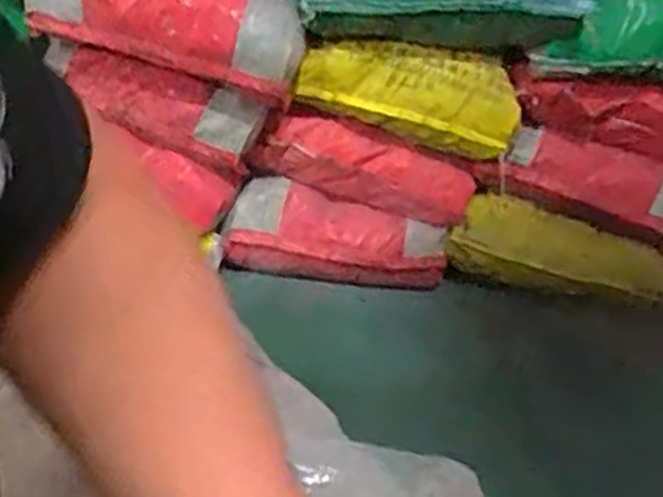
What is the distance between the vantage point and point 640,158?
1169mm

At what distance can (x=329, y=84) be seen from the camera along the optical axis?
1.101m

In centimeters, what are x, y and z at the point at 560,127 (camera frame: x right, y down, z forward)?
(31.8, -16.9, 114.7)

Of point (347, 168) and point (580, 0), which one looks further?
point (347, 168)

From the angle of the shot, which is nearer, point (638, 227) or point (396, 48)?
point (396, 48)

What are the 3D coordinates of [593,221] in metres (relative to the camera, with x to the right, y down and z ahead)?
(0.391, -0.041, 1.239)

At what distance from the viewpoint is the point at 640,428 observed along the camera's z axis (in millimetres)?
1108

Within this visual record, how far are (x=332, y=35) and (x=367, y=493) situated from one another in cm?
69.1

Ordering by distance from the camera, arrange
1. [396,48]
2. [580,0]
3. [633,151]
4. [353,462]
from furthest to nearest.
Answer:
[633,151], [396,48], [580,0], [353,462]

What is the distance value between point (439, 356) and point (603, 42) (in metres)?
0.485

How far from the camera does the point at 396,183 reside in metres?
1.208

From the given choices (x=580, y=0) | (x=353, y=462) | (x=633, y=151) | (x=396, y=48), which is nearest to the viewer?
(x=353, y=462)

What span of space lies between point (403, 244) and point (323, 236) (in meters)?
0.124

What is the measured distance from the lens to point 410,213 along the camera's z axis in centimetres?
123.1

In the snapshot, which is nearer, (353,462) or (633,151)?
(353,462)

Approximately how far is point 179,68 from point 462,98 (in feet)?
1.259

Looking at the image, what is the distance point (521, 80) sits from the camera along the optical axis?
109.4 centimetres

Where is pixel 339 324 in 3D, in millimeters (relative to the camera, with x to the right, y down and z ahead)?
(13, 114, 1241)

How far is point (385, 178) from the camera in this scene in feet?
3.957

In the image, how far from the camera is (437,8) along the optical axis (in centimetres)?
99.7

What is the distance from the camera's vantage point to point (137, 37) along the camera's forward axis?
1.011 meters

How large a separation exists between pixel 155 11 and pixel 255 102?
0.170 meters

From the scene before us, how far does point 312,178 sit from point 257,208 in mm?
94
